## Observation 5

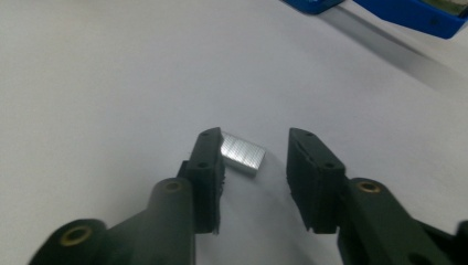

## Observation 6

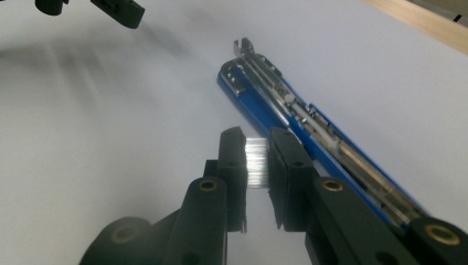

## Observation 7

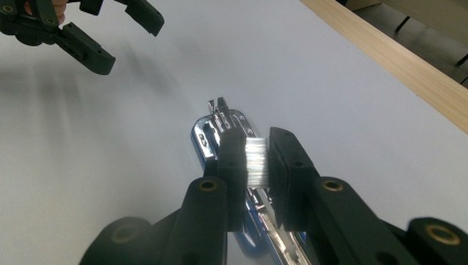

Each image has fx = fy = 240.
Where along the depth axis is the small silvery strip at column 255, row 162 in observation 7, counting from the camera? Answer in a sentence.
Relative to the camera, the small silvery strip at column 255, row 162 in observation 7 sits at a depth of 3.7 inches.
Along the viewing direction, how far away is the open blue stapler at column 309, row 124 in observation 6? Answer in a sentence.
The open blue stapler at column 309, row 124 in observation 6 has a depth from the camera of 7.2 inches.
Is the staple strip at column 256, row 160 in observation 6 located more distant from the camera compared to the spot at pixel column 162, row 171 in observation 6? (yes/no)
no
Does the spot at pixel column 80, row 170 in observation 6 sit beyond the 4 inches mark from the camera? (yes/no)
yes
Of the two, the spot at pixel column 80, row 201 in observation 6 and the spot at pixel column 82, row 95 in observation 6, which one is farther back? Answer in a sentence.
Between the spot at pixel column 80, row 201 in observation 6 and the spot at pixel column 82, row 95 in observation 6, the greater distance from the camera belongs to the spot at pixel column 82, row 95 in observation 6.
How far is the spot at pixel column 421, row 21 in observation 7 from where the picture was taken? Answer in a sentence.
The depth at the spot at pixel column 421, row 21 in observation 7 is 46.4 inches.
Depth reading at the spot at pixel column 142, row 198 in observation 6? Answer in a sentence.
Relative to the camera, the spot at pixel column 142, row 198 in observation 6 sits at a depth of 7.3 inches.
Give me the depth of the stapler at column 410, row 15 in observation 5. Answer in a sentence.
The stapler at column 410, row 15 in observation 5 is at a depth of 5.5 inches.
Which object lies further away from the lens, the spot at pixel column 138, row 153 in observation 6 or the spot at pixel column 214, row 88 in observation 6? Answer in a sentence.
Between the spot at pixel column 138, row 153 in observation 6 and the spot at pixel column 214, row 88 in observation 6, the one lying at greater depth is the spot at pixel column 214, row 88 in observation 6.
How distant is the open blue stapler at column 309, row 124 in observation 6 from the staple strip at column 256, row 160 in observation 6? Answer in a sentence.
The 3D distance between the staple strip at column 256, row 160 in observation 6 and the open blue stapler at column 309, row 124 in observation 6 comes to 4.0 inches.
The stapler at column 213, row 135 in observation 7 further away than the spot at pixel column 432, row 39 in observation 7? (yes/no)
no
